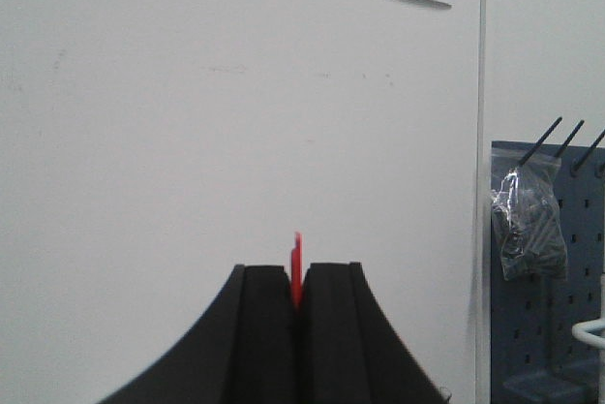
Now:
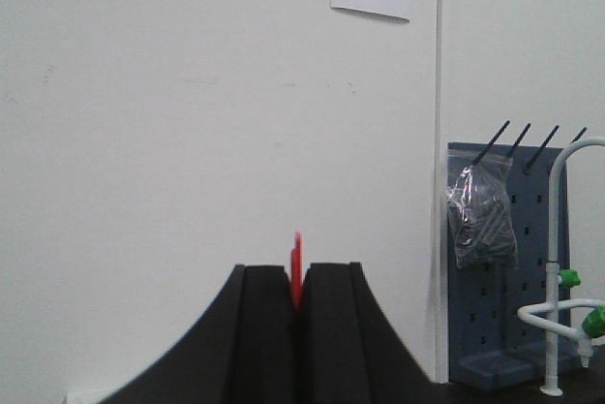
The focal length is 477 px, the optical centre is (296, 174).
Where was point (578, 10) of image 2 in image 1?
out of view
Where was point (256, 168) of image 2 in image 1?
[284, 166]
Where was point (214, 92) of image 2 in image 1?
[240, 81]
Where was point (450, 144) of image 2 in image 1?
[494, 143]
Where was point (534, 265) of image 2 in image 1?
[582, 277]
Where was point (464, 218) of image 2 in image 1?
[511, 224]
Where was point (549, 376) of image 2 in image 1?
[603, 400]
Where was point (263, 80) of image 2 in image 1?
[294, 69]
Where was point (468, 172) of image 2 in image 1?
[515, 174]
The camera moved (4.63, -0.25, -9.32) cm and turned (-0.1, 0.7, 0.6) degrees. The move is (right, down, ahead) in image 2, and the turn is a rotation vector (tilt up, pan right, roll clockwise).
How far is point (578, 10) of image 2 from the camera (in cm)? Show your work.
Match in image 1: out of view, so can't triangulate
Depth ≈ 132.8 cm
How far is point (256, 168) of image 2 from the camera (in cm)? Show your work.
Match in image 1: (284, 166)
Lens distortion: small
With the camera's turn undone = (284, 166) rotated by (0.1, -0.7, -0.6) degrees = (278, 165)
Disparity in x = 278 − 256 = 22 px
Pixels from centre = 278 − 296 = -18 px
Depth = (focal length × move right − pixels from centre × move ahead) / disparity = (477 × 4.63 − (-18) × (-9.32)) / 22 = (2208.51 − 167.76) / 22 = 2040.75 / 22 = 92.8 cm
